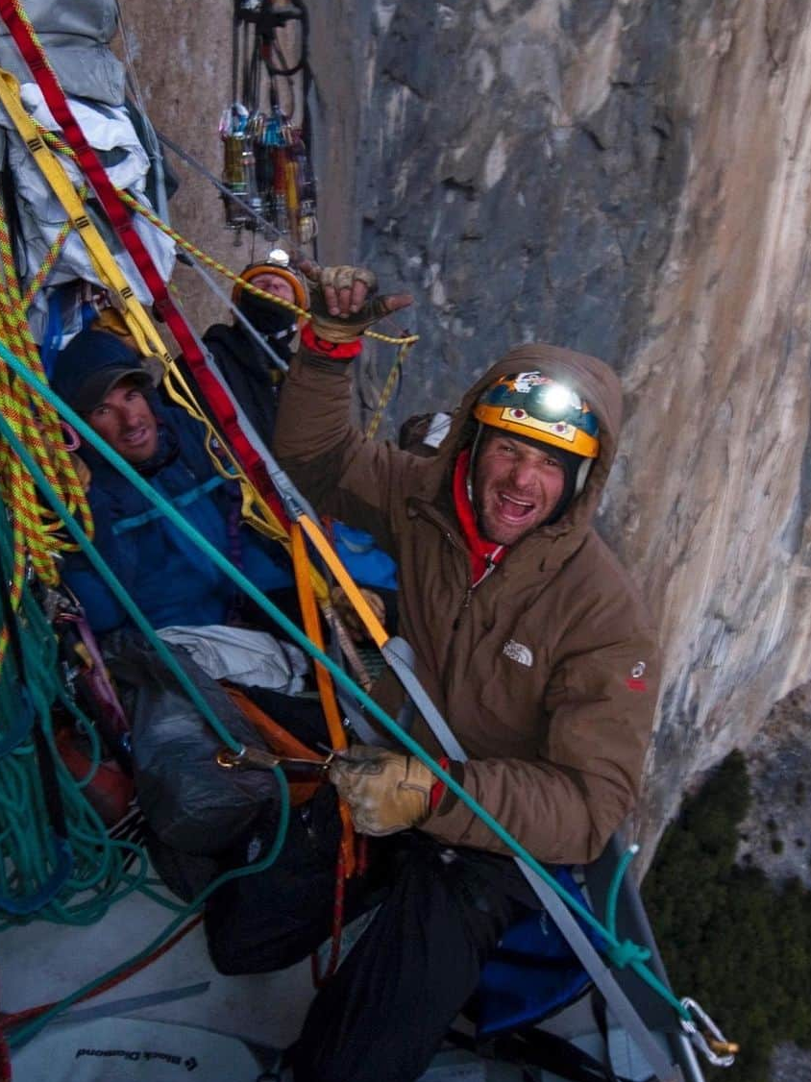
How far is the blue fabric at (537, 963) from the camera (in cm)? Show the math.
Opposite edges: (584, 895), (476, 1028)
Physical size ≈ 34.0 cm
Size in the image = √((584 - 476)² + (1028 - 895)²) = 171 px
Focal length ≈ 940 px
Distance = focal length · physical size / size in the image = 940 · 34.0 / 171 = 186.9 cm
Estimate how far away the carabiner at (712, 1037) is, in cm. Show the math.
Opposite edges: (679, 1003), (734, 1061)
Physical size ≈ 14.5 cm
Size in the image = √((734 - 679)² + (1061 - 1003)²) = 80 px
Distance = focal length · physical size / size in the image = 940 · 14.5 / 80 = 170.4 cm
